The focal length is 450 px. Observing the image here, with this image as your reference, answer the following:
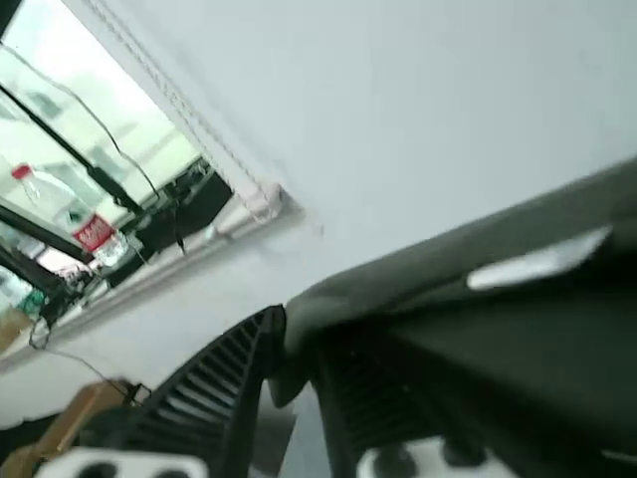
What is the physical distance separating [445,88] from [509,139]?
0.299 ft

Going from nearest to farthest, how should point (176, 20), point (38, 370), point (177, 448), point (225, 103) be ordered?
point (177, 448) → point (176, 20) → point (225, 103) → point (38, 370)

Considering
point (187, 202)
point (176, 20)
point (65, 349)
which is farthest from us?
point (65, 349)

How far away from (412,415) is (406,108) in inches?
17.94

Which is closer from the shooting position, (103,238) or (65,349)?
(103,238)

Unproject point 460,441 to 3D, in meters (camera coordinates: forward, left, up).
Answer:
(0.077, -0.024, -0.034)

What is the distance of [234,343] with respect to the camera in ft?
0.363

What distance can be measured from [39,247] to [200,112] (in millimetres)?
741

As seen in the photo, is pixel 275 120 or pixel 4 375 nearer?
pixel 275 120

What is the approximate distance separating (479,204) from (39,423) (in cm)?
156.8

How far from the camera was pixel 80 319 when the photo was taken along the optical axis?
96.5cm

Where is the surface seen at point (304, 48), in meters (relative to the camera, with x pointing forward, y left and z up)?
(0.486, 0.014, 0.206)

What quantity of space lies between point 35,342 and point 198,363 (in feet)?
3.932

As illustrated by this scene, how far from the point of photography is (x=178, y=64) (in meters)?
0.536

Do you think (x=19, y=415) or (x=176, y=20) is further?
(x=19, y=415)

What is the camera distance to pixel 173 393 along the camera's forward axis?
0.301 feet

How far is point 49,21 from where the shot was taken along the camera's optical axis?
0.729 m

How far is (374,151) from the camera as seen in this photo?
54.1cm

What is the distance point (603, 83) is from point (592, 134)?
0.054 metres

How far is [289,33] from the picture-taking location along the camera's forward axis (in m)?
0.480

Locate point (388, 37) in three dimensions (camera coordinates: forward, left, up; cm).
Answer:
(45.7, -7.2, 20.5)

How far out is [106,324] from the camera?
0.973m

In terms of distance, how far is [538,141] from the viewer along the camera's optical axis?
19.03 inches
